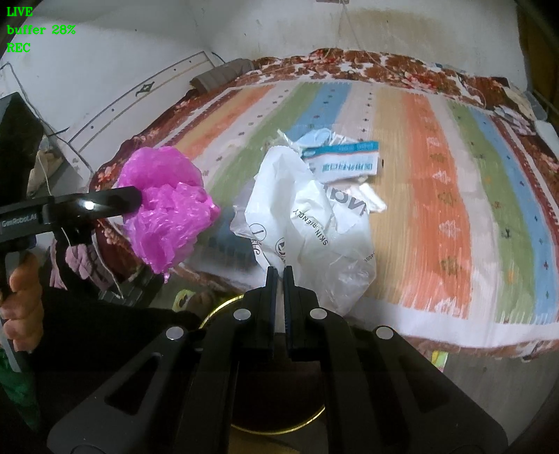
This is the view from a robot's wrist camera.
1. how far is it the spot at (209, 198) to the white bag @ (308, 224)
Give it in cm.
7.6 cm
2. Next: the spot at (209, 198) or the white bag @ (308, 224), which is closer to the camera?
the white bag @ (308, 224)
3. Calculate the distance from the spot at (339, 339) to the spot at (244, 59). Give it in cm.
150.9 cm
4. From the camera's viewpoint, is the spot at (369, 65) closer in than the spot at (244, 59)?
yes
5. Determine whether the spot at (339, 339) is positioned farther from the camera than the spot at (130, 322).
no
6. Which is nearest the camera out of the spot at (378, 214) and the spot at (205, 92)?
the spot at (378, 214)
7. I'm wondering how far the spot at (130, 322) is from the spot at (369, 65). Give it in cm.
128.6 cm
